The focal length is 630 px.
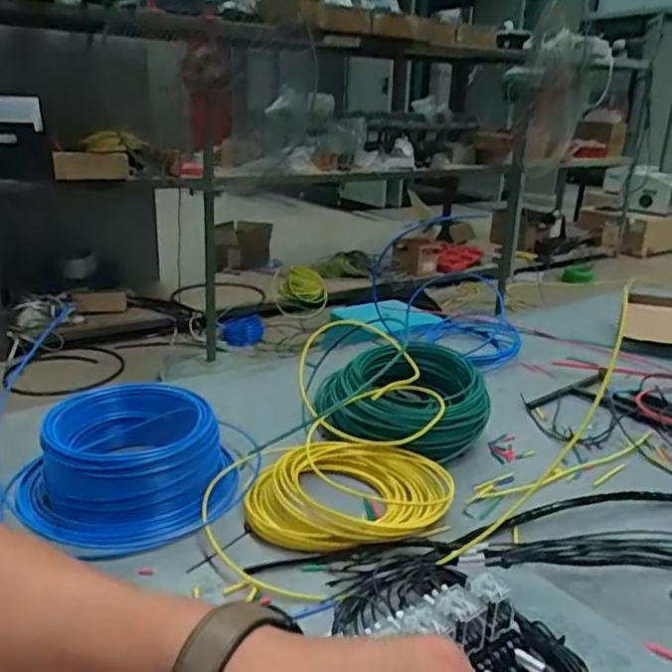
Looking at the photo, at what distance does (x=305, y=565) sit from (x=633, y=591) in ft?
0.921

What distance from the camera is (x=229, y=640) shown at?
0.849ft

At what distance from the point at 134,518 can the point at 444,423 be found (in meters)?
0.344

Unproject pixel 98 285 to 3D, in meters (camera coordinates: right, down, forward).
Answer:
(-0.935, -0.198, 2.468)

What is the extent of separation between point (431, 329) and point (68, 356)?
1660 mm

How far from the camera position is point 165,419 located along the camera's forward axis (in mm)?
694

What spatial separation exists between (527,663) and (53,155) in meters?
2.048

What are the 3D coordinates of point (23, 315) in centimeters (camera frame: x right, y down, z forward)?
(-112.1, -7.3, 224.4)

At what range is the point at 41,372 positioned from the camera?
219.9 centimetres

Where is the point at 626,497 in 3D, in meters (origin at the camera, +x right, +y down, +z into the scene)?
(0.304, 0.169, 0.654)

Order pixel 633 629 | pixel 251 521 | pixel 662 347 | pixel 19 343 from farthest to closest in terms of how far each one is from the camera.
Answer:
1. pixel 19 343
2. pixel 662 347
3. pixel 251 521
4. pixel 633 629

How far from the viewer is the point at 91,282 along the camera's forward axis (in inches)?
98.27

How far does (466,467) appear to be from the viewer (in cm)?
71.9

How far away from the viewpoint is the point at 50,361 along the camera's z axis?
2.248 m

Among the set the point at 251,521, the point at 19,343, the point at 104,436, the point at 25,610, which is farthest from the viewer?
the point at 19,343

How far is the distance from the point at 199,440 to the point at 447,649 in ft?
1.426

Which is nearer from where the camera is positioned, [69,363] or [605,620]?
[605,620]

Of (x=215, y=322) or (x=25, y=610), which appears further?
(x=215, y=322)

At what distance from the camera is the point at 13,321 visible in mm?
2236

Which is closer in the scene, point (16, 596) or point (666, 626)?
point (16, 596)

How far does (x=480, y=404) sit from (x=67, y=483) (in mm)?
452

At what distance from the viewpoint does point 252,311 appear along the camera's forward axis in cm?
288.2

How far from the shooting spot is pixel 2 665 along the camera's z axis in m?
0.272
